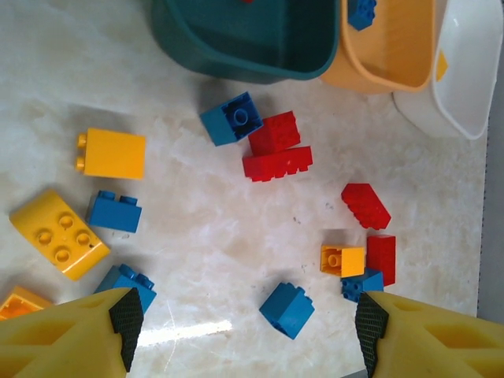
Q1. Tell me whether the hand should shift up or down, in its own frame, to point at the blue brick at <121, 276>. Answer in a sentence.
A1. To aim directly at the blue brick at <121, 276>, the end effector must shift, in its own frame, down.

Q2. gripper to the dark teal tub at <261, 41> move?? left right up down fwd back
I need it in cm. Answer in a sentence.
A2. Along the gripper's own axes, the dark teal tub is offset from the fingertips by 1.2 centimetres right, 7.2 centimetres up and 27.5 centimetres forward.

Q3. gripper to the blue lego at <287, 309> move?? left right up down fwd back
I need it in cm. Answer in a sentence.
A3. Along the gripper's own axes, the blue lego at <287, 309> is offset from the fingertips by 3.8 centimetres right, 16.1 centimetres down and 15.0 centimetres forward.

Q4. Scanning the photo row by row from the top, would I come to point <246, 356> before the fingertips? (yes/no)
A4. No.

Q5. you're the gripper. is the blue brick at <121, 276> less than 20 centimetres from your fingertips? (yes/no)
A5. Yes.

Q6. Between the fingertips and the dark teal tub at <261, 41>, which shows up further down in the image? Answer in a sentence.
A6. In the image, the fingertips appear further down.

